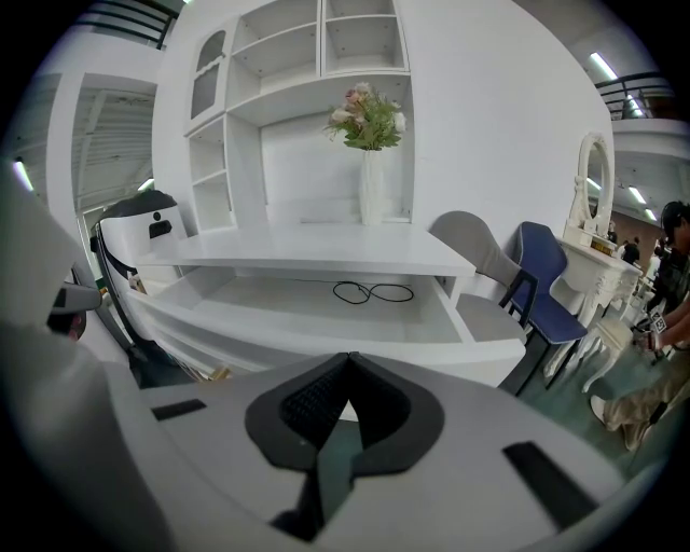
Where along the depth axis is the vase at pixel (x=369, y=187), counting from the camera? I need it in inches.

16.0 in

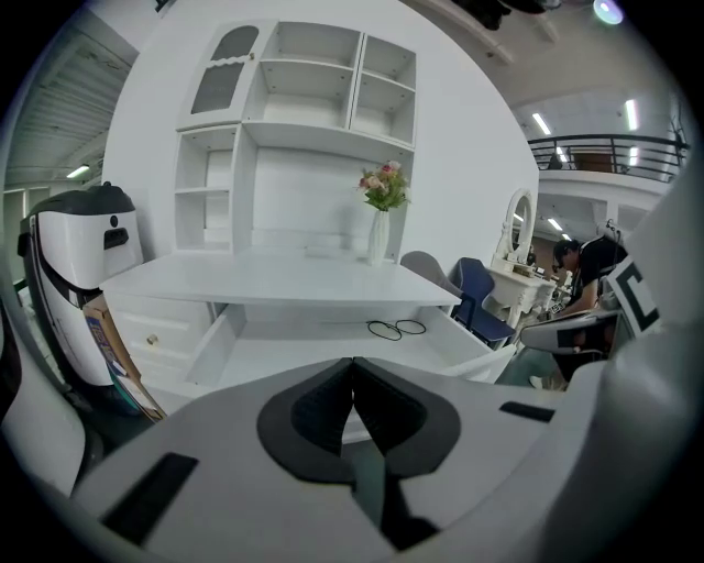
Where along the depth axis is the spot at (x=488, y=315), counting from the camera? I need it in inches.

43.4 in

